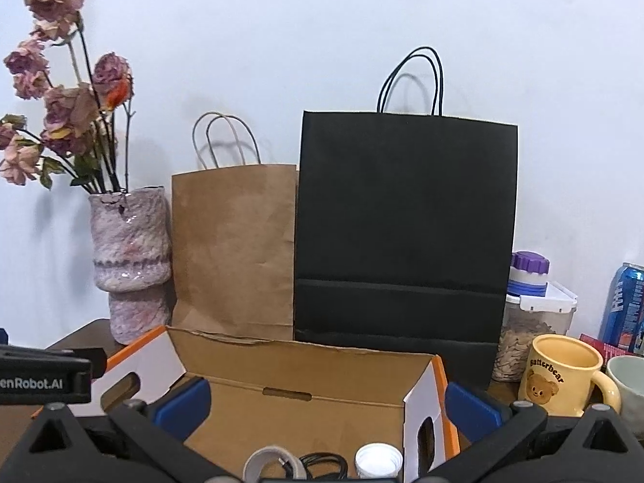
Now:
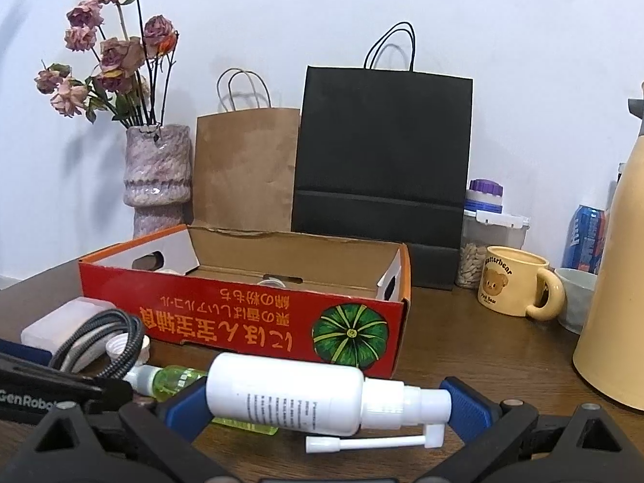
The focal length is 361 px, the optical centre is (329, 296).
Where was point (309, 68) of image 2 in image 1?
[307, 114]
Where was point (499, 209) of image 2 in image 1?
[544, 289]
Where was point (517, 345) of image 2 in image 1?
hidden
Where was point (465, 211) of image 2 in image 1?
[507, 297]
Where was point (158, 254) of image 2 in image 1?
[133, 375]
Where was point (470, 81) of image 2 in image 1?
[514, 128]
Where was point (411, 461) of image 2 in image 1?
out of view
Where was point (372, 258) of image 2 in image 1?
[397, 371]
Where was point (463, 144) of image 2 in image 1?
[507, 215]
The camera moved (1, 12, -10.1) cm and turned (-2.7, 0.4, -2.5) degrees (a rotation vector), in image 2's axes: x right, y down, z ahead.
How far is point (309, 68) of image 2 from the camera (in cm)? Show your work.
Same point in image 1: (307, 114)
Lens distortion: too large to triangulate
Depth ≈ 47.8 cm
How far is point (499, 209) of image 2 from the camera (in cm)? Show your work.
Same point in image 1: (544, 289)
Lens distortion: too large to triangulate
Depth ≈ 50.8 cm
